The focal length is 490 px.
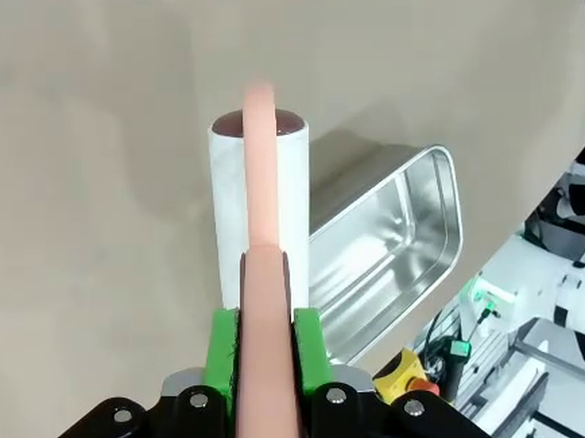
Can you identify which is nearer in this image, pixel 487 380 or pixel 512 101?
pixel 512 101

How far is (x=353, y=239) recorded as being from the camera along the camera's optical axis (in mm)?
418

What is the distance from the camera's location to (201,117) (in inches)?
11.94

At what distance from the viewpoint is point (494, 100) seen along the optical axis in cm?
50.3

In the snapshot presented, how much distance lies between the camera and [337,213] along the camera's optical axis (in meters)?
0.325

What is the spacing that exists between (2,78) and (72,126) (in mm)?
50

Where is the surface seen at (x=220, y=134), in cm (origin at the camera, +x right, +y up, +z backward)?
(-2.8, 3.3, -19.0)

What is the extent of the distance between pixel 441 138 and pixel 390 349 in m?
0.224

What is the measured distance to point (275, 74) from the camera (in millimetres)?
327

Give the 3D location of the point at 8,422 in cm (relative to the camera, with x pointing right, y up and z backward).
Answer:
(-18.8, -13.9, -27.1)

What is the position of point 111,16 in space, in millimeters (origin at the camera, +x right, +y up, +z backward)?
(-102, 115, -250)

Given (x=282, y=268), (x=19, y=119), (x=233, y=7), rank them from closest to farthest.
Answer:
(x=282, y=268)
(x=19, y=119)
(x=233, y=7)

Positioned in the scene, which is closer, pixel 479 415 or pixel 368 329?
pixel 368 329

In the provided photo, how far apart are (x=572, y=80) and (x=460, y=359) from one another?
49.5 centimetres

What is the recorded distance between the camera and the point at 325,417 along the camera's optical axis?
0.102 meters

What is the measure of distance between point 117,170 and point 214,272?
0.105m

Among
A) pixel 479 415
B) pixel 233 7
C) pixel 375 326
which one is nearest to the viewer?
pixel 233 7

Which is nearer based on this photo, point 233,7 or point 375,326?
point 233,7

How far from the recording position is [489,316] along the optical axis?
87.2 centimetres

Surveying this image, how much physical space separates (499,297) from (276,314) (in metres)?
0.774

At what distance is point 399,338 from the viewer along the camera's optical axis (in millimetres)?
507

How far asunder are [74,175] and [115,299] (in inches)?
3.40

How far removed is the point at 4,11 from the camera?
212mm
